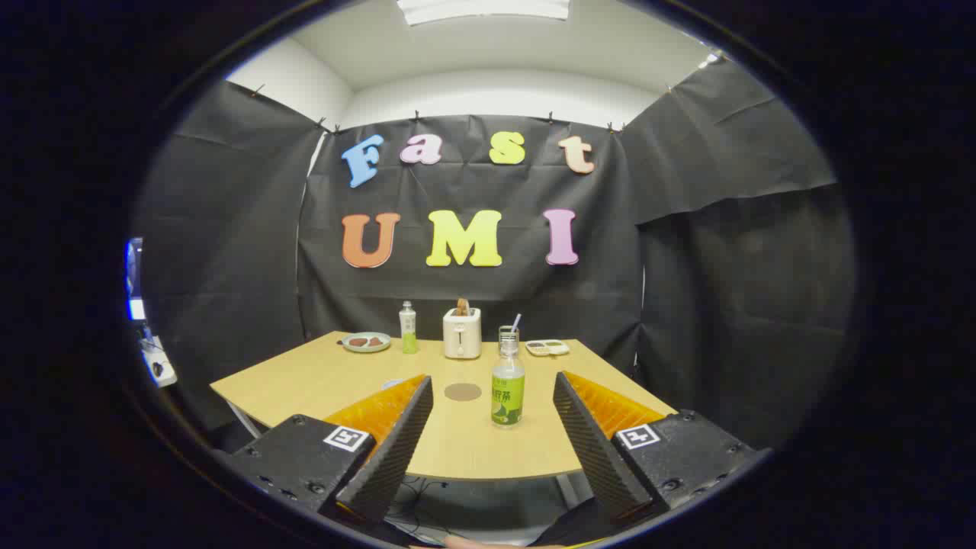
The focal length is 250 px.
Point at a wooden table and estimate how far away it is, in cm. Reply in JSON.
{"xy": [320, 374], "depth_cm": 50.8}
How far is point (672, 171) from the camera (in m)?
0.798
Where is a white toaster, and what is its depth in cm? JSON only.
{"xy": [462, 333], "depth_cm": 78.6}
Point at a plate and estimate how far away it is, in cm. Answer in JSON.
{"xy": [366, 341], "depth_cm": 85.4}
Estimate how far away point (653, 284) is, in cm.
102.5
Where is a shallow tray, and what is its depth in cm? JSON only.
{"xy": [547, 348], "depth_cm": 85.4}
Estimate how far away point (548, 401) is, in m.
0.492
